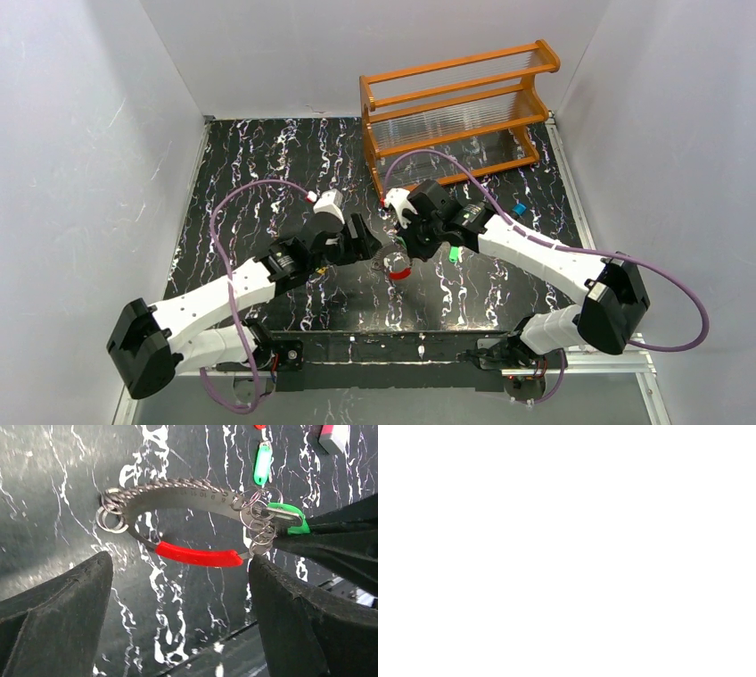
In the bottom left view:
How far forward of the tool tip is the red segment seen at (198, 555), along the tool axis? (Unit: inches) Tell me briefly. 2.2 inches along the approach axis.
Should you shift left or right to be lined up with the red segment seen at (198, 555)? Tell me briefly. Right, no doubt.
